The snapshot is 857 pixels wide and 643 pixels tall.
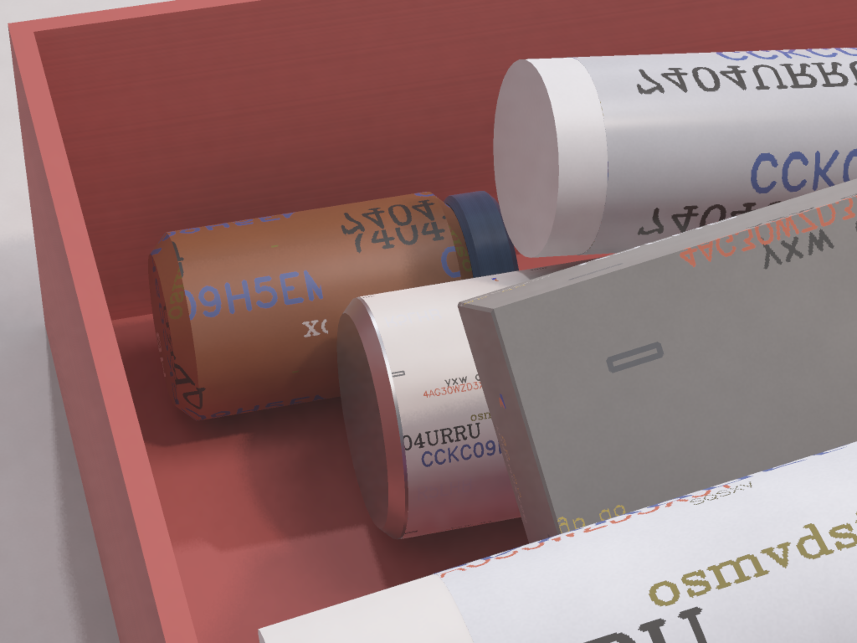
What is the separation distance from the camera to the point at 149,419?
2.722 ft

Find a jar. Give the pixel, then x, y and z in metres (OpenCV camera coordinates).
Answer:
(295, 289), at (-0.041, -0.010, 0.796)

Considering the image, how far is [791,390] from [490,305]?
7.8cm

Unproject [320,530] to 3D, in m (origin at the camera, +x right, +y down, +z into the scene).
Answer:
(-0.033, 0.064, 0.787)

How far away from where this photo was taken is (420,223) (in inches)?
31.91

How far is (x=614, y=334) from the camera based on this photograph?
24.65 inches

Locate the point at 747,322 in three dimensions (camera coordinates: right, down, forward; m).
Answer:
(0.079, 0.000, 0.630)

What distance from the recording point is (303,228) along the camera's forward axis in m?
0.808

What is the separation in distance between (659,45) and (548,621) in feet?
1.226

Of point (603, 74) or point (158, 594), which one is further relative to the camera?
point (603, 74)

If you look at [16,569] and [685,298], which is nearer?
[685,298]

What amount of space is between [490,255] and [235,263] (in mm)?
81

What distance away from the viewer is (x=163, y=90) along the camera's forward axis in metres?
0.821

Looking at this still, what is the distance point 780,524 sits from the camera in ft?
1.761

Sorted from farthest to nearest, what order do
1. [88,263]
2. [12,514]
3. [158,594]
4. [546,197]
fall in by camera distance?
[12,514], [546,197], [88,263], [158,594]

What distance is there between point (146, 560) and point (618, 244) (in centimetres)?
21.1

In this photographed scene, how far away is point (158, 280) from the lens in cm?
80.3

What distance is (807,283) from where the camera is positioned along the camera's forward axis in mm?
631
